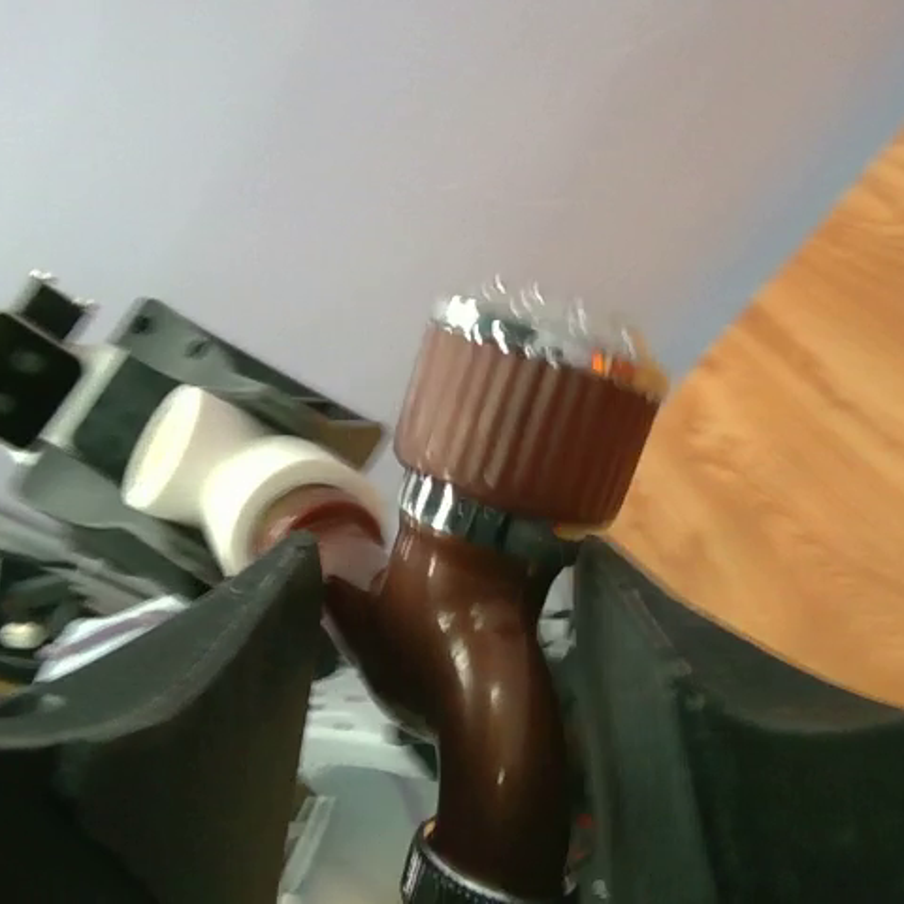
Given the short white elbow fitting and the brown faucet, the closer one to the gripper is the brown faucet.
